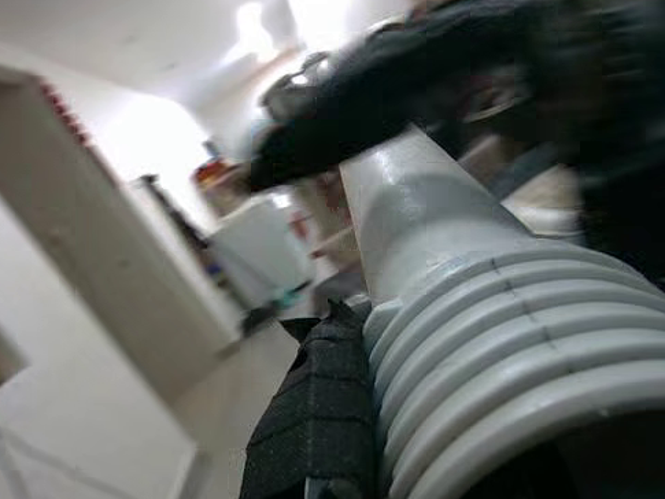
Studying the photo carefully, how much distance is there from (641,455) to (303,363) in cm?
4.7

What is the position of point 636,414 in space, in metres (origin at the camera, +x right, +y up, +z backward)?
(0.038, -0.021, -0.068)

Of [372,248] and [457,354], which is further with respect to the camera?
[372,248]

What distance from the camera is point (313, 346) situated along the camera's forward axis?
3.20 inches

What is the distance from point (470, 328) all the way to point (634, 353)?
1.8cm

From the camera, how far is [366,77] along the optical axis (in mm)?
139

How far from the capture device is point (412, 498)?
2.33 inches

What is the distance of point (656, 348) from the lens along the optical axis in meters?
0.06

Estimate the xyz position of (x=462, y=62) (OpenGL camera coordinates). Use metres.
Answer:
(0.032, 0.046, -0.139)

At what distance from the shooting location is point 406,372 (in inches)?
2.74

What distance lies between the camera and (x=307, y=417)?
6.6 cm

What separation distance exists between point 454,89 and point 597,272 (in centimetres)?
8.4

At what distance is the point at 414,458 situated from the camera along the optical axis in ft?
0.20

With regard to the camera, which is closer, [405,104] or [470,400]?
[470,400]

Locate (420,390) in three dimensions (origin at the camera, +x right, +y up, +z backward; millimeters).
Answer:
(10, -17, -66)

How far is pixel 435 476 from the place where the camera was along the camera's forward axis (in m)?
0.06

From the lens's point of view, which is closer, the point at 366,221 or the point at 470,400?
the point at 470,400

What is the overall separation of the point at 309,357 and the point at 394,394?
0.02m

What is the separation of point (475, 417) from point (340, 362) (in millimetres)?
22

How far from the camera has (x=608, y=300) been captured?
0.07 metres
